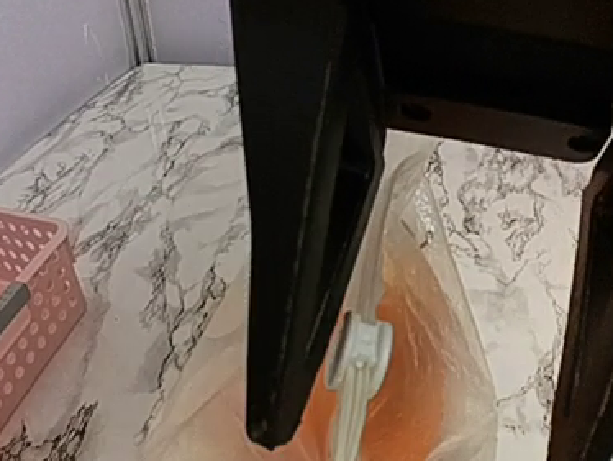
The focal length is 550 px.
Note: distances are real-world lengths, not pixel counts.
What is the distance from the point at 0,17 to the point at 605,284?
2.357ft

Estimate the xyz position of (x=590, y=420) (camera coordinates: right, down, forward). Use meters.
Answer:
(0.041, 0.028, 0.071)

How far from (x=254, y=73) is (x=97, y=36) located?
80.9cm

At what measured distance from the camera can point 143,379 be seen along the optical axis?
1.208 ft

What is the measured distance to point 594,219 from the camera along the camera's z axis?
103 millimetres

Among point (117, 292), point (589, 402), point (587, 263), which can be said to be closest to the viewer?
point (589, 402)

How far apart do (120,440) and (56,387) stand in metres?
0.072

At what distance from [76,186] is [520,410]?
49.0 cm

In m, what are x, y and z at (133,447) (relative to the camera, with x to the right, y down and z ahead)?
(-0.112, 0.139, 0.326)

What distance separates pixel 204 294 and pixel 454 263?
20.1 cm

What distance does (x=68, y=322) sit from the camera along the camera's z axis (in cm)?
39.8

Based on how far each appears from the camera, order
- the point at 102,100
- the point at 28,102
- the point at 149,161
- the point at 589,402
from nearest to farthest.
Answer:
the point at 589,402
the point at 149,161
the point at 28,102
the point at 102,100

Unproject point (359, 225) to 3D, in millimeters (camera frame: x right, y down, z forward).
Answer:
(11, -1, 112)

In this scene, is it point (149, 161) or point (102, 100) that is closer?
point (149, 161)

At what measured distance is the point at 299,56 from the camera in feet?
0.254

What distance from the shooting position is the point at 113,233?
19.67 inches

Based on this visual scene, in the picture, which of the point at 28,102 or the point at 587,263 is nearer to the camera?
the point at 587,263

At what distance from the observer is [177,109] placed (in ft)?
2.283

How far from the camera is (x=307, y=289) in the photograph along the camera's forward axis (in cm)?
8.5

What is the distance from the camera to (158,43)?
866 millimetres

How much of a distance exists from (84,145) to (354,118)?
614 millimetres

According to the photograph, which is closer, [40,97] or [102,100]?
[40,97]

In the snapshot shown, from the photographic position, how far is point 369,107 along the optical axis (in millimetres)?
107
